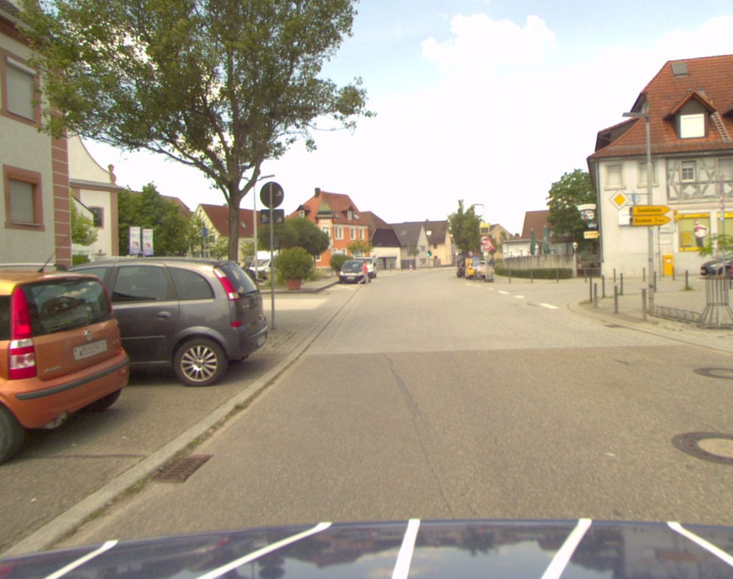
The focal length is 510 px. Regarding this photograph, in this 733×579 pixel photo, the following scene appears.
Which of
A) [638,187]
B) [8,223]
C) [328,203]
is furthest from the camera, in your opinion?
[328,203]

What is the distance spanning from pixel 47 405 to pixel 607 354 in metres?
7.63

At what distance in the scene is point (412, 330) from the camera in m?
12.3

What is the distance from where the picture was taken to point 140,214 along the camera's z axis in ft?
217

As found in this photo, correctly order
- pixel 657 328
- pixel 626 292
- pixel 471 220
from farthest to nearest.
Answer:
pixel 471 220, pixel 626 292, pixel 657 328

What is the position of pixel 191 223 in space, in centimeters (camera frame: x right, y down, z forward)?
(-2689, -1051, 8233)

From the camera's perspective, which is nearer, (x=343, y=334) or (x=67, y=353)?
(x=67, y=353)

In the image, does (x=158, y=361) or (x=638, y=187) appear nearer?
(x=158, y=361)

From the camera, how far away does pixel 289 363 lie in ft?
28.0

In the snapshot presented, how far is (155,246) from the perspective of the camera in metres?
60.0

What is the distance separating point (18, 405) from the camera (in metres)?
4.20

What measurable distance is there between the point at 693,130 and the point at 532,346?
27199 millimetres

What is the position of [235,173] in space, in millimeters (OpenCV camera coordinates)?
(-2366, -2155, 9578)

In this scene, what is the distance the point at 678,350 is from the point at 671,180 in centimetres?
2464

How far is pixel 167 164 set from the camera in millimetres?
8986

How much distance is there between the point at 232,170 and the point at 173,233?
62944mm

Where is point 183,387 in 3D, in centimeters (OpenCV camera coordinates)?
(-216, 118, 645)

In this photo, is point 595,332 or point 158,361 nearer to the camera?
point 158,361

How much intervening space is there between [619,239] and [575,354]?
24124mm

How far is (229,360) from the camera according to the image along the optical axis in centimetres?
648

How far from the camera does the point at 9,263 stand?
489 inches

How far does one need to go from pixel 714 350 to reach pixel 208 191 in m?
9.19

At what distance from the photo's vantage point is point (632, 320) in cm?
1186
